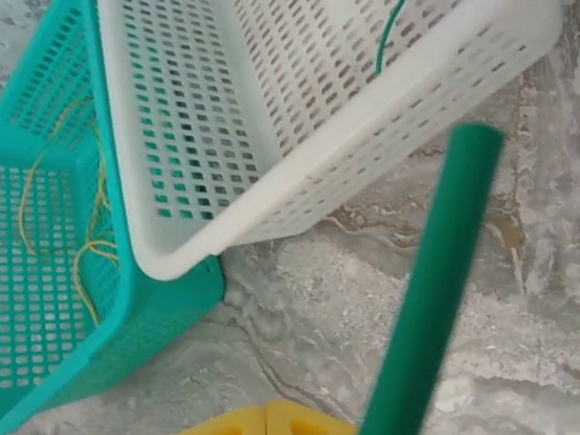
Find the distance between the teal basket seen at <38, 306> and the camera.
521mm
distance from the teal basket seen at <38, 306> to the white basket seen at <187, 94>?
275mm
Checking: how far is the white basket seen at <187, 94> from my camera right now?
393mm
Tell me the distance between the camera and point <265, 37>.
422mm
Determine whether point <325, 166> or point <321, 20> is closer to the camera.
Point <325, 166>
I'm trying to figure out how much farther back point <333, 235> is than point <529, 275>. Any idea?
88mm
